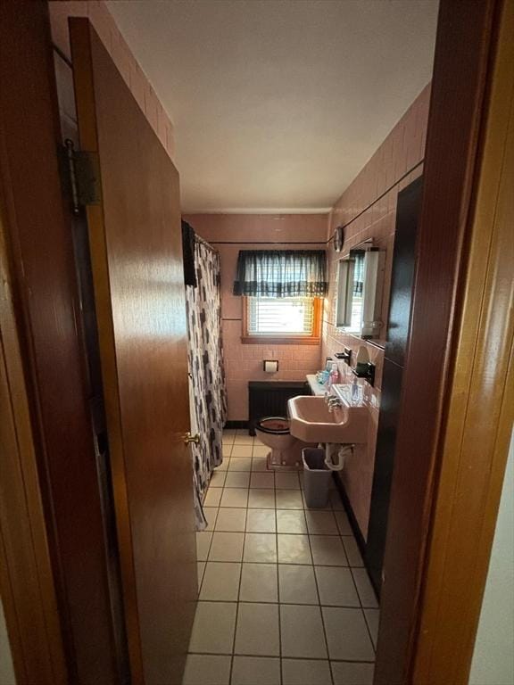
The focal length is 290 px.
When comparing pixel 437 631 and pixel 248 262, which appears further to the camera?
pixel 248 262

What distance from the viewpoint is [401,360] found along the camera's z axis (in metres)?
1.34

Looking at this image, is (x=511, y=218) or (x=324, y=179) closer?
(x=511, y=218)

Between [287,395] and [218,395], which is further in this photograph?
[287,395]

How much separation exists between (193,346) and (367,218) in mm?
1453

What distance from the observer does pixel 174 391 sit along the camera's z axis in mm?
1143

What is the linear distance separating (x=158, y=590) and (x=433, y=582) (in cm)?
87

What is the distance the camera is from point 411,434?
0.60m

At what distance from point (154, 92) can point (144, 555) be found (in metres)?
1.74

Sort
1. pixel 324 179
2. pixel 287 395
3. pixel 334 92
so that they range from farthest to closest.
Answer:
pixel 287 395
pixel 324 179
pixel 334 92

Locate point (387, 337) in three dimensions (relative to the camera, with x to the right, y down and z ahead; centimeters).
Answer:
(68, -3, 151)

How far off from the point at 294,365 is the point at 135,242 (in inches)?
107

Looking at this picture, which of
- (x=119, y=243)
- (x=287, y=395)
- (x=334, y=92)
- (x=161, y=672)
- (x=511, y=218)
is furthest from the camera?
(x=287, y=395)

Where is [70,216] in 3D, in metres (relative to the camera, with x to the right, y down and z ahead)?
(-0.40, -0.27, 0.63)

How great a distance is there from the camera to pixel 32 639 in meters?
0.53

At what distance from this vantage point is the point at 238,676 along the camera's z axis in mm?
1242

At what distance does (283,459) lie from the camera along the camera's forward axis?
2.70m

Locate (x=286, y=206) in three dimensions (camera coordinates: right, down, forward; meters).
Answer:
(0.29, -1.37, 2.92)

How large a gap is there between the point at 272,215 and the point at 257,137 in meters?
1.52

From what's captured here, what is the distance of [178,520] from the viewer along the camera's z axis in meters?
1.20

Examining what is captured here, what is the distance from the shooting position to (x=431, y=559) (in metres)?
0.52

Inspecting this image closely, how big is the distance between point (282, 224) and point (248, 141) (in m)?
1.51

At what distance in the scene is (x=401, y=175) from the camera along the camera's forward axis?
1.41 m
